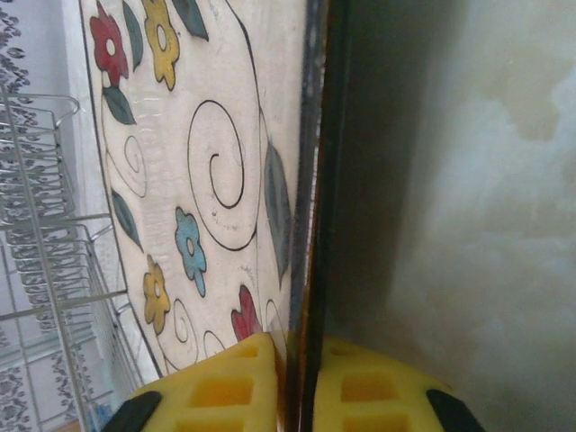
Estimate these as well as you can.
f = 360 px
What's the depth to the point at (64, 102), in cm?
44.1 centimetres
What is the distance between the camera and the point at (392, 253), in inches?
3.3 inches
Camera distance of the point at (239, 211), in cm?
11.8 centimetres
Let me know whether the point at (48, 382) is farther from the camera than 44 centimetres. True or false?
true
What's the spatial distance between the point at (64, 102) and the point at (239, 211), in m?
0.443 metres
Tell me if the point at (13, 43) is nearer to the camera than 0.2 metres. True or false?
false
